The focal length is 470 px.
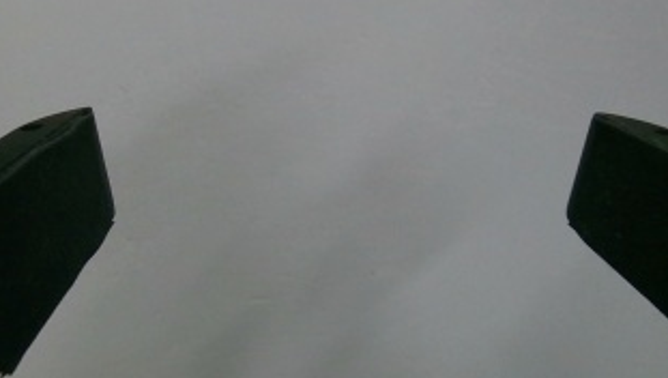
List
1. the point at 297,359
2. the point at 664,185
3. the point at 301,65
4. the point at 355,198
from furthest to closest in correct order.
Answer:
1. the point at 301,65
2. the point at 355,198
3. the point at 297,359
4. the point at 664,185

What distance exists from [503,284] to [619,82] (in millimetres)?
116

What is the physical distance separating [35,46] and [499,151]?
0.216 metres

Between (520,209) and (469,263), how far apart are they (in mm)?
32

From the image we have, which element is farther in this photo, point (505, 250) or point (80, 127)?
point (505, 250)

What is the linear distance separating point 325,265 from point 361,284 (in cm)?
1.5

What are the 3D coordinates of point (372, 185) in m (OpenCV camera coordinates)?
(0.015, -0.001, 0.191)

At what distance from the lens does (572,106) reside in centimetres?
21.1

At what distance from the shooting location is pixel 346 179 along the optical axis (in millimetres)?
191

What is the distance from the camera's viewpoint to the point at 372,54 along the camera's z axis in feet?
0.709

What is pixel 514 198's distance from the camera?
192mm

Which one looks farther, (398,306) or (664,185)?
(398,306)

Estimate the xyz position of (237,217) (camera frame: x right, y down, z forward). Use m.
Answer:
(-0.038, 0.011, 0.182)

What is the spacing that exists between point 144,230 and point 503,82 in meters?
0.168

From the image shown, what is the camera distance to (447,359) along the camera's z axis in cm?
16.7

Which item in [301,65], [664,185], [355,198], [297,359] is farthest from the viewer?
[301,65]

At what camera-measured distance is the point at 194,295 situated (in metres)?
0.171

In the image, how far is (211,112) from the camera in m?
0.200

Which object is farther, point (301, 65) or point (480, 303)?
point (301, 65)

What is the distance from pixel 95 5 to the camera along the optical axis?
21.9 cm

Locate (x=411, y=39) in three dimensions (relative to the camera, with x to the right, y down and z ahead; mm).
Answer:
(37, -71, 221)

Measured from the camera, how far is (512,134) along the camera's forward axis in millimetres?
204

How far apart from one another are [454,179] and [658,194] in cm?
12.0
